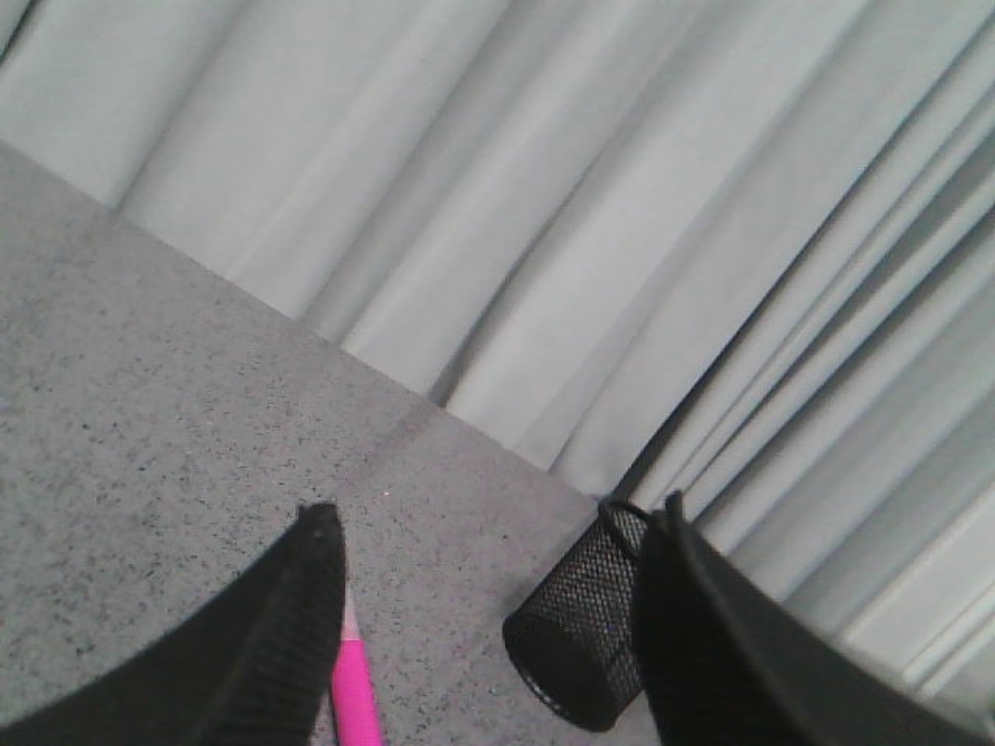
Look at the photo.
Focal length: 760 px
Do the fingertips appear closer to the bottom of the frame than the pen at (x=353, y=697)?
no
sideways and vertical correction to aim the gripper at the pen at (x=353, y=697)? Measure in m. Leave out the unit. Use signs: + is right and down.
-0.056, 0.171
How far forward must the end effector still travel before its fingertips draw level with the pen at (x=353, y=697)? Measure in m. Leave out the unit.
0.144
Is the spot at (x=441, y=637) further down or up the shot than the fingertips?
down
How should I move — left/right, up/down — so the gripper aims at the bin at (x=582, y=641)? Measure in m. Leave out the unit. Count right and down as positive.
0.049, 0.228
